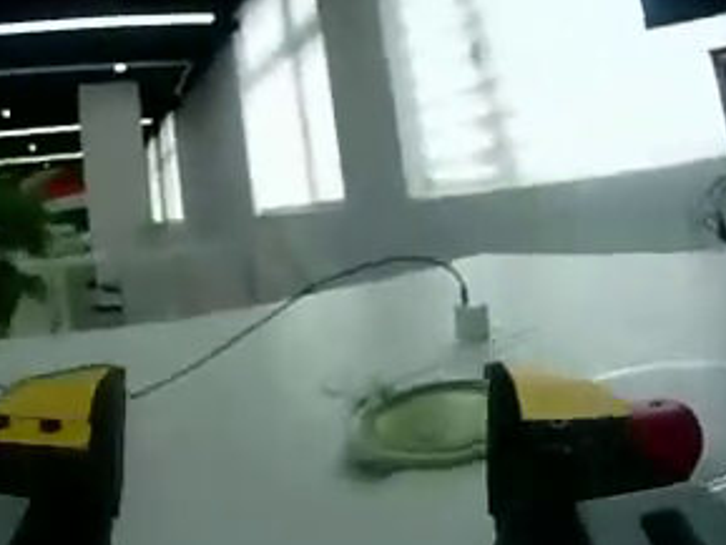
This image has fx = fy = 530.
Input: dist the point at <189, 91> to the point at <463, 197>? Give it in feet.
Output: 15.2
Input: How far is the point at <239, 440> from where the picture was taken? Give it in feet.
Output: 1.5
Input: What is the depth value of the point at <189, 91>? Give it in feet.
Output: 18.6
